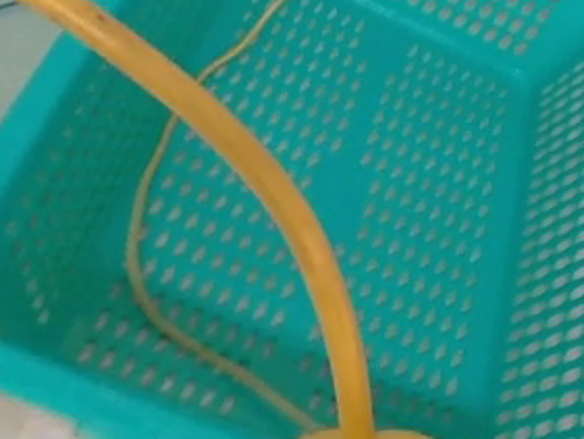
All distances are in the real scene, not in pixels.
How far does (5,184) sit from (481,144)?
290mm

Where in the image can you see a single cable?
(138, 223)

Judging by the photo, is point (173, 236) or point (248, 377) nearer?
point (248, 377)

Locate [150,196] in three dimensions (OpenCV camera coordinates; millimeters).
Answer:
(-65, -11, 391)

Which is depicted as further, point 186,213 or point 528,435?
point 186,213

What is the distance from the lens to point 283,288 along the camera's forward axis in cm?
39.0

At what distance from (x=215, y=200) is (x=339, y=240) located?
6.5cm

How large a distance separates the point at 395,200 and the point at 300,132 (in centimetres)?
6.3

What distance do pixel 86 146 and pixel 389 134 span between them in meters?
0.188

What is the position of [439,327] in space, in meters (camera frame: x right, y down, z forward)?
(0.073, 0.053, 0.403)

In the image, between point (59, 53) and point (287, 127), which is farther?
point (287, 127)

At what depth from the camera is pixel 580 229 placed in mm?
388

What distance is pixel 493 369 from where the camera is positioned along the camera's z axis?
39.4cm

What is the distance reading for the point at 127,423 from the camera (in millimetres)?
241

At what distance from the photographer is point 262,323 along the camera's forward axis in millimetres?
378

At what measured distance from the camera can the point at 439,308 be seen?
0.408m

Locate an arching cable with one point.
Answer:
[221, 102]

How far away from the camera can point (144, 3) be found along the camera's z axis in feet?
1.097

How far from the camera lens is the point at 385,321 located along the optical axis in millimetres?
396
